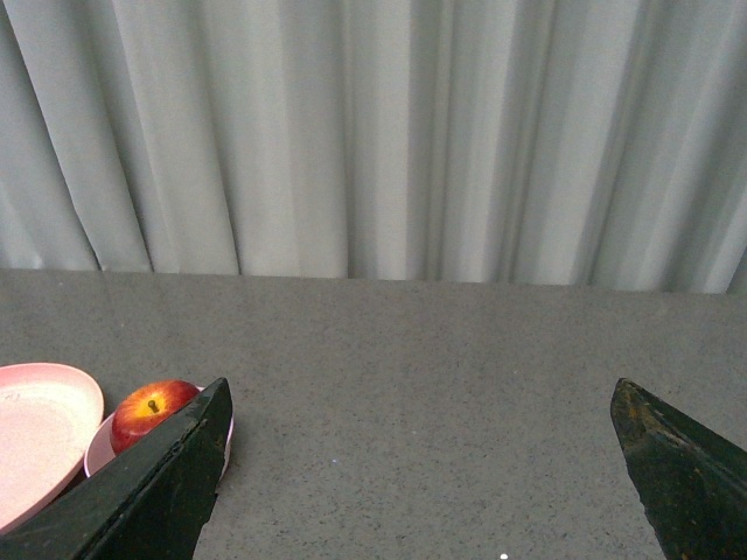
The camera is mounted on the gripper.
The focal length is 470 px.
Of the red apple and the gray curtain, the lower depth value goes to the red apple.
